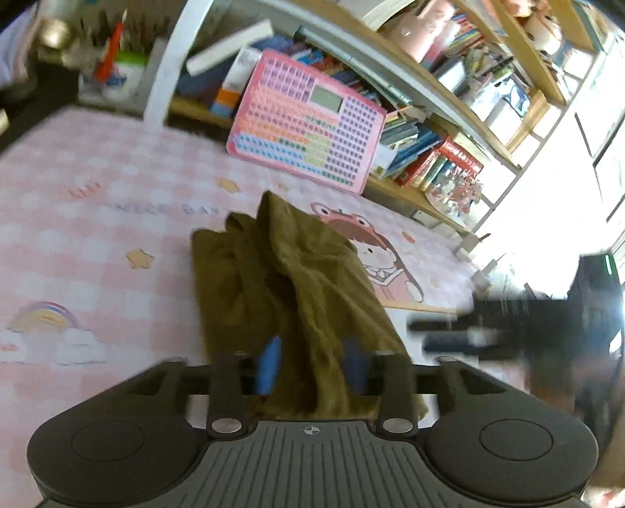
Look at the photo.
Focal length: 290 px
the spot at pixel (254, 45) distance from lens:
40.7 centimetres
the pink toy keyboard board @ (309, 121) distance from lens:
50.9 centimetres
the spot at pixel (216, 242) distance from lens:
25.6 centimetres
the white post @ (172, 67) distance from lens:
36.1 centimetres
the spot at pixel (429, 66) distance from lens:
47.5 centimetres
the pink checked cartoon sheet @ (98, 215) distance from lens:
23.6 centimetres
